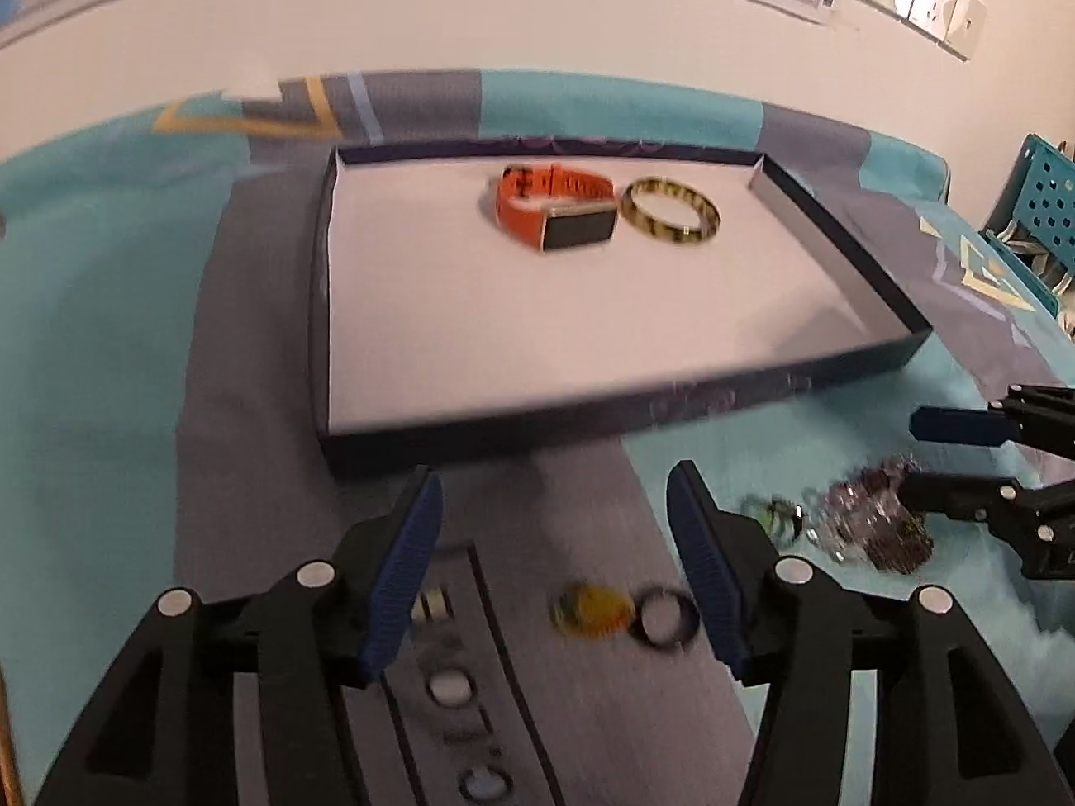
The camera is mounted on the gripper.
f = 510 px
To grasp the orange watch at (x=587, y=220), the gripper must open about 2.4 in.
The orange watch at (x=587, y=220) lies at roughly 9.8 in from the camera.
